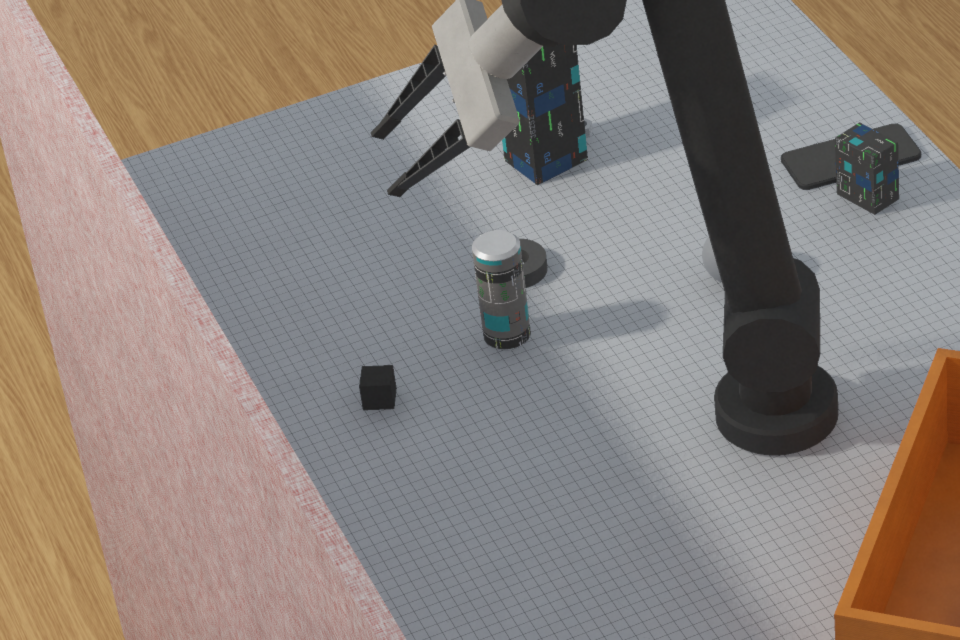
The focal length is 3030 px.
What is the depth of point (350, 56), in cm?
524.8
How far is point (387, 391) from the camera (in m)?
3.284
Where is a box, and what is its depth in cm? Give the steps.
Location: (867, 168)
Edges: (867, 126), (867, 210)
Size in pixels = 210 - 126 = 84 px
Real size ≈ 9.7 cm
Distance from the camera = focal length × real size / size in pixels = 3030 × 9.7 / 84 = 349.9 cm
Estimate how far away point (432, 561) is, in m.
3.105
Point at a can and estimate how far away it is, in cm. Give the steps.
Location: (501, 290)
Edges: (494, 230), (508, 349)
Size in pixels = √((508 - 494)² + (349 - 230)²) = 120 px
Real size ≈ 13.9 cm
Distance from the camera = focal length × real size / size in pixels = 3030 × 13.9 / 120 = 351.0 cm
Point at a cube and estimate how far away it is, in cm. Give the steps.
Location: (377, 387)
Edges: (378, 365), (378, 409)
Size in pixels = 409 - 365 = 44 px
Real size ≈ 4.8 cm
Distance from the camera = focal length × real size / size in pixels = 3030 × 4.8 / 44 = 330.5 cm
